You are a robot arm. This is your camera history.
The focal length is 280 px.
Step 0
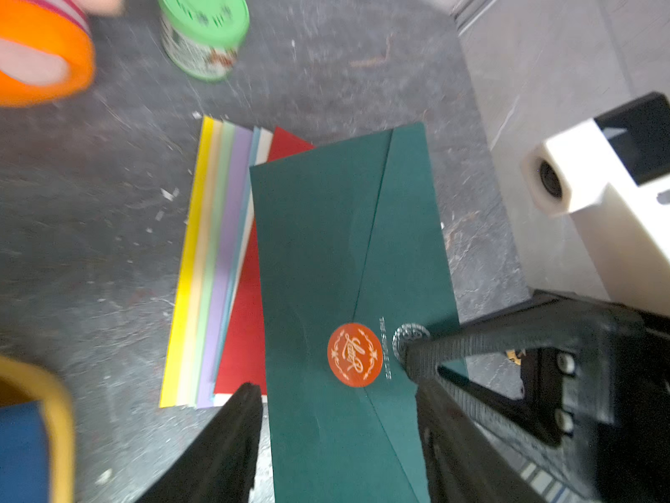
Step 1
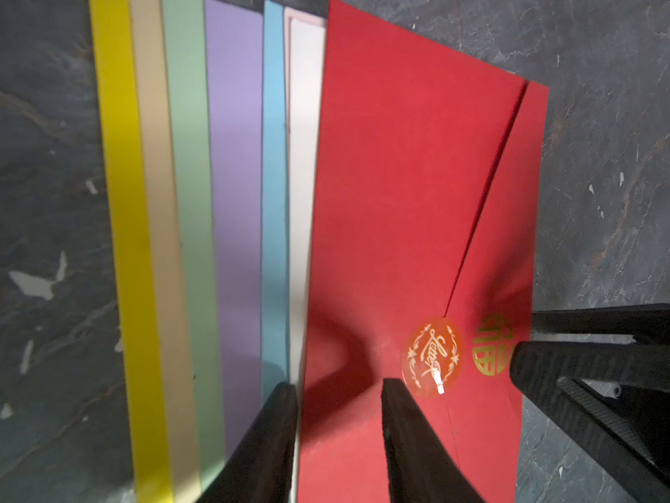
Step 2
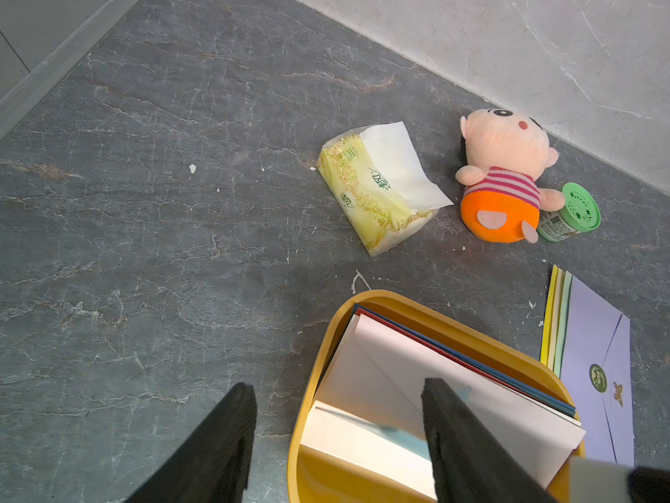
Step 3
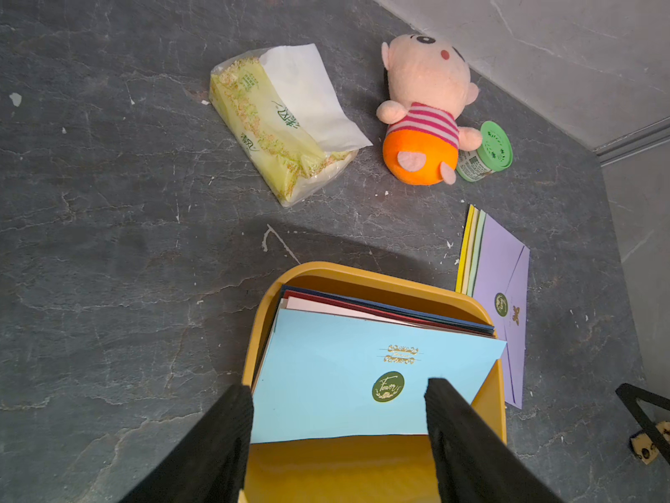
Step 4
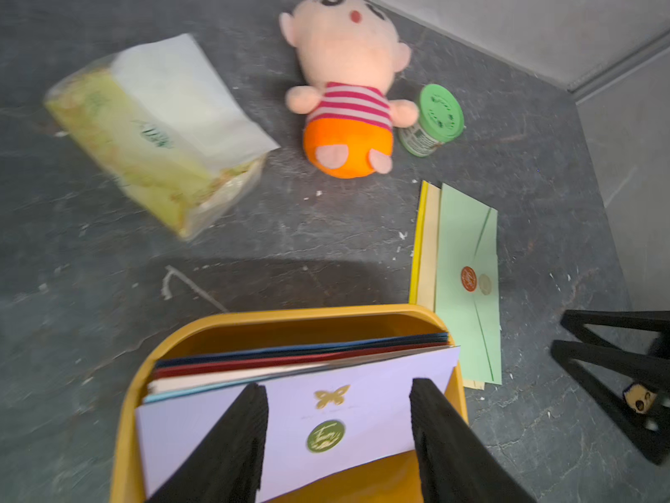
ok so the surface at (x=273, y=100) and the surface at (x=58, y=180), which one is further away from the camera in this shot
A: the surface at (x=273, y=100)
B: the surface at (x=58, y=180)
A
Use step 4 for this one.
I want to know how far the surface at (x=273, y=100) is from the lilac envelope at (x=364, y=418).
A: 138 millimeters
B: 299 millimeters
B
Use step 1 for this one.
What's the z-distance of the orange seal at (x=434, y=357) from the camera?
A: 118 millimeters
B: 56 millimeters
A
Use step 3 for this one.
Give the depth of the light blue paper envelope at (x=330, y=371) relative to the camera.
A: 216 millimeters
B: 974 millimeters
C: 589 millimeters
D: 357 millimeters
A
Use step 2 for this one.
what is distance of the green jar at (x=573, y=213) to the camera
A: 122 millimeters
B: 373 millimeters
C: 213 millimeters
B
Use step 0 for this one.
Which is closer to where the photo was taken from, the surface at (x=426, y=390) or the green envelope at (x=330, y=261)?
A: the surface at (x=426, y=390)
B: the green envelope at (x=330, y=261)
A
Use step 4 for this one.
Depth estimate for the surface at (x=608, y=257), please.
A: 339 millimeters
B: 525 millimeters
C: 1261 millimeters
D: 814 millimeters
B
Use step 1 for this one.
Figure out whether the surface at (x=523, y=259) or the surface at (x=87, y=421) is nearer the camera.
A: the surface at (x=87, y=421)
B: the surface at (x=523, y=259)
A
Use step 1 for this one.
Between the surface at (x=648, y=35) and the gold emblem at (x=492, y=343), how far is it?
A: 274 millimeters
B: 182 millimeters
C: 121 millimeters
A
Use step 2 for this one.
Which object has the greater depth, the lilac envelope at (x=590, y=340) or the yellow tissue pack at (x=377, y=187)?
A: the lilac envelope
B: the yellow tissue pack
A
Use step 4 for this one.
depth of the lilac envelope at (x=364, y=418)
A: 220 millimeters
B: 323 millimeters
A
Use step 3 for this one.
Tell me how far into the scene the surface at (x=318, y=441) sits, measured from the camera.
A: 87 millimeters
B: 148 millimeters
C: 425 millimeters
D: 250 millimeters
D
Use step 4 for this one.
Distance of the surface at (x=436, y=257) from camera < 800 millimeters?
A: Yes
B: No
A
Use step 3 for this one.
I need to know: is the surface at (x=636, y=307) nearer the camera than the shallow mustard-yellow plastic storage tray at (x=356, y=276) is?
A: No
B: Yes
A
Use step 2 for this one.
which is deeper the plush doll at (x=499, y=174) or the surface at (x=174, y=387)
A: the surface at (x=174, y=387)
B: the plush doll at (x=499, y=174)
B
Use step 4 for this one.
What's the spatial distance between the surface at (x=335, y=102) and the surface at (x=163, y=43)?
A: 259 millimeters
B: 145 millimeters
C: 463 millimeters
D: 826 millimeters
B
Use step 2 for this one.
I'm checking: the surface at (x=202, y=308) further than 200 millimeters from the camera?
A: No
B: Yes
B
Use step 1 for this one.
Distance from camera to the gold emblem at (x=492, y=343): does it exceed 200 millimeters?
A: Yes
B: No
B
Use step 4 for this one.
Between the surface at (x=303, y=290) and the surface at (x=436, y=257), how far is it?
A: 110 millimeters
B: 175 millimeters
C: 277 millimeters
B
